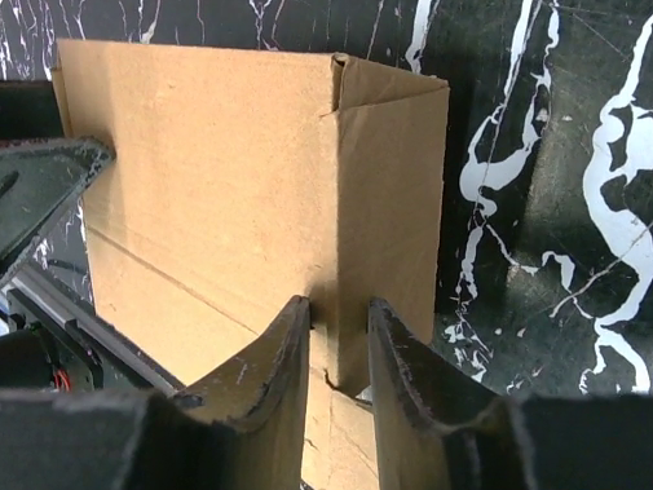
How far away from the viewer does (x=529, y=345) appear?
0.17m

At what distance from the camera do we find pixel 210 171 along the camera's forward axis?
16.7 cm

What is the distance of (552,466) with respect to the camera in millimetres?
33

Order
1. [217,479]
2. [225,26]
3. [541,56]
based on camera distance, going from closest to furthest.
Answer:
[217,479] < [541,56] < [225,26]

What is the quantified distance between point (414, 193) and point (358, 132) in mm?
32

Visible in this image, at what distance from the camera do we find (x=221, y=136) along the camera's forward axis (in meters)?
0.16

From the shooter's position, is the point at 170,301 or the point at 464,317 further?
the point at 170,301

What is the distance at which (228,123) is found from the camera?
0.15 metres

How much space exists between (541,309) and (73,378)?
0.45m

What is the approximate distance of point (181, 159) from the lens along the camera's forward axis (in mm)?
178

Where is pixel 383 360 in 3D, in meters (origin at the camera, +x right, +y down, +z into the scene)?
(0.012, 0.025, 0.109)

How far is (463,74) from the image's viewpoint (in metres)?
0.16

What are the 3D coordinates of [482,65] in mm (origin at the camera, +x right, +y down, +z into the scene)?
(50, -57, 158)

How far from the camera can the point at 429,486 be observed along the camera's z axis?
6.0 centimetres

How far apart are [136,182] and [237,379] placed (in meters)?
0.14

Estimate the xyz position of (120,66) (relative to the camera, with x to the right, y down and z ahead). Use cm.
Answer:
(-7.7, -6.7, 19.3)

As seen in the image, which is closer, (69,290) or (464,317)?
(464,317)

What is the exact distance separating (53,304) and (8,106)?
0.952 ft

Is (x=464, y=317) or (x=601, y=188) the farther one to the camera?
(x=464, y=317)

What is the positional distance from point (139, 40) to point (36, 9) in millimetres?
142

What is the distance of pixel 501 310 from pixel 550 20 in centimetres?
9.3

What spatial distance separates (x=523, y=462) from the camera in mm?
37

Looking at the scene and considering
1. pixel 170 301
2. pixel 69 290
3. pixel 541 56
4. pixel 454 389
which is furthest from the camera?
pixel 69 290
